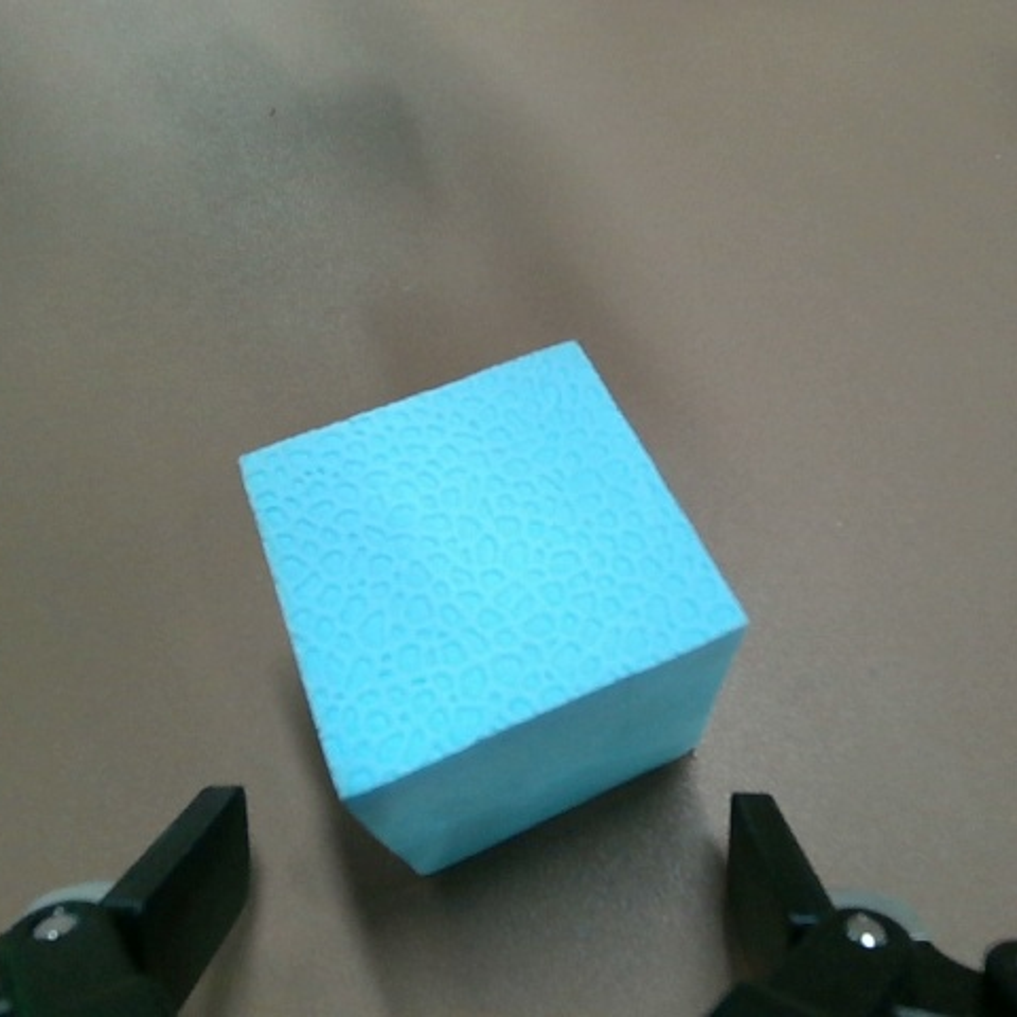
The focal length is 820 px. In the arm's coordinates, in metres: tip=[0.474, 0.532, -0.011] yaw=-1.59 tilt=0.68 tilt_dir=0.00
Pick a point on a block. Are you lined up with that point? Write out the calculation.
Block: pixel (513, 619)
Where the gripper would land if lowered straight down: (495, 810)
Offset right in the image ≈ 0.007 m
Offset up in the image ≈ 0.011 m
Image right, in the arm's axes = (cos(yaw), sin(yaw)) = (cos(-1.59), sin(-1.59)) = (-0.019, -1.000)
Image up, in the arm's axes = (-sin(yaw), cos(yaw)) = (1.000, -0.019)
Move = offset right × image right + offset up × image up = 0.007 × (-0.019, -1.000) + 0.011 × (1.000, -0.019) = (0.011, -0.007) m
Goal = tip + move = (0.474, 0.532) + (0.011, -0.007) = (0.485, 0.525) m
Length of the move = √(0.011² + (-0.007)²) = 0.013 m
Lined up (within 0.02 m)? 0.013 < 0.02, so yes
